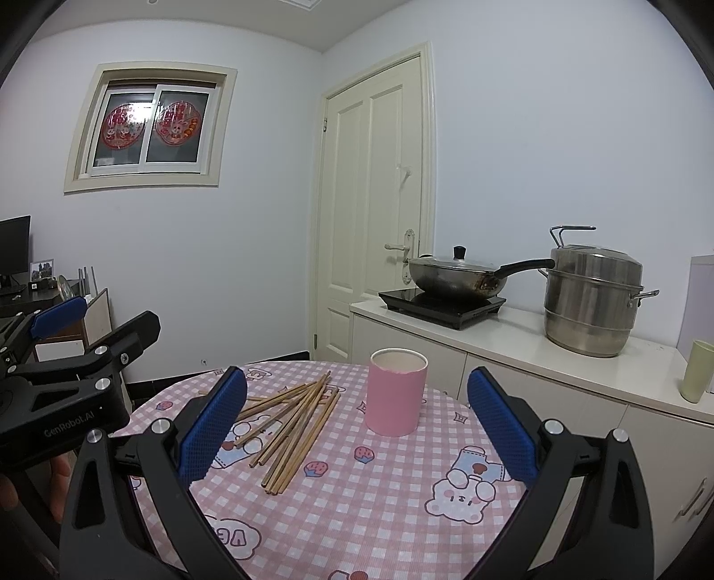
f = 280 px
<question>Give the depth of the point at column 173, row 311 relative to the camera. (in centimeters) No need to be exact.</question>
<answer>139</answer>
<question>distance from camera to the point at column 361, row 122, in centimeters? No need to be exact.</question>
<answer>142</answer>
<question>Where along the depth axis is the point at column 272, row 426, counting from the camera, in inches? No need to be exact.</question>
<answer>14</answer>
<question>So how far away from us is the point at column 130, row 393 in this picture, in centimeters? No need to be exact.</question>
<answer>121</answer>
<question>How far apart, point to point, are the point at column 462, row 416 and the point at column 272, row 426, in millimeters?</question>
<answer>294</answer>
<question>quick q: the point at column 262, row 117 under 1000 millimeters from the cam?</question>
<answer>nope</answer>
